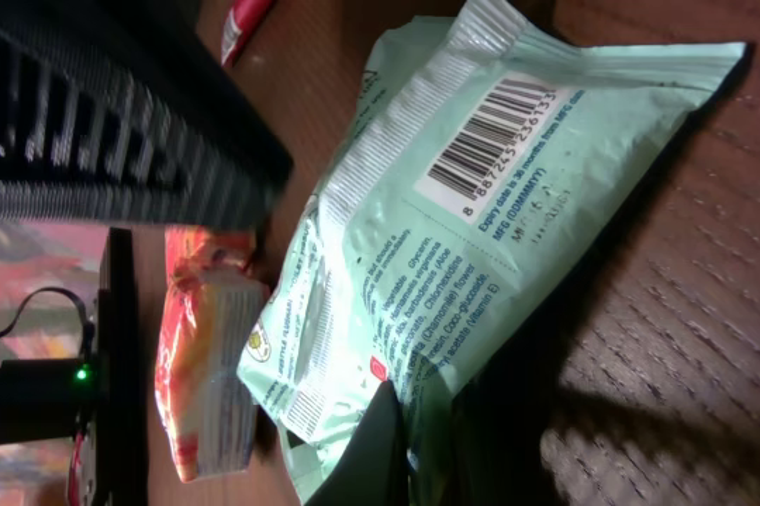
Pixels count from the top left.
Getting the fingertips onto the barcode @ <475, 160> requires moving one centimetre right, five centimetres up and zero centimetres forward.
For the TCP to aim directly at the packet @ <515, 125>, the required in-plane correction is two centimetres right and six centimetres up.
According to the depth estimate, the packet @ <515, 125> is seven centimetres from the camera.
